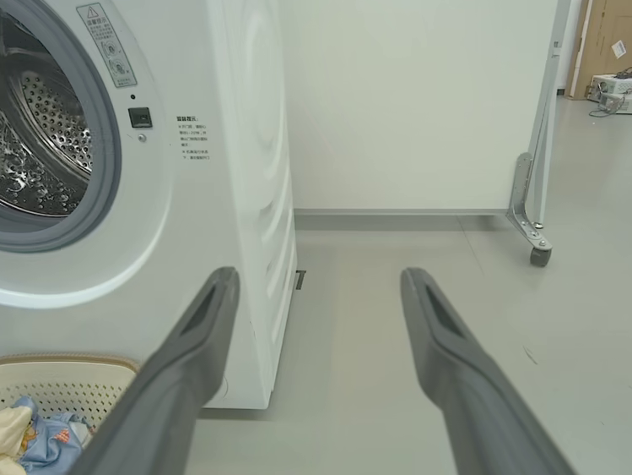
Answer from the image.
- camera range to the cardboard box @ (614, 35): 2557 mm
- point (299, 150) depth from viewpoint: 1058 mm
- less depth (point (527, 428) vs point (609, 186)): Point (527, 428)
